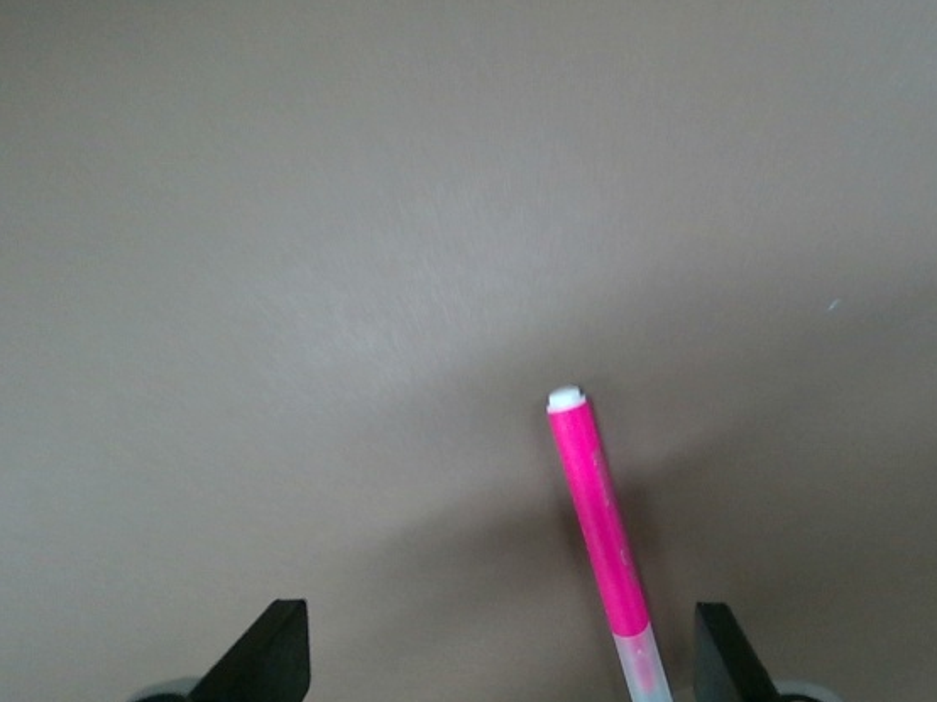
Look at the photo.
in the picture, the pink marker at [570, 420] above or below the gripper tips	Above
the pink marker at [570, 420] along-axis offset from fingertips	7.7 cm
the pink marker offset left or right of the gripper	Right: 2.0 cm
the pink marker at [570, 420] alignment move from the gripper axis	Right: 2.0 cm and up: 3.7 cm
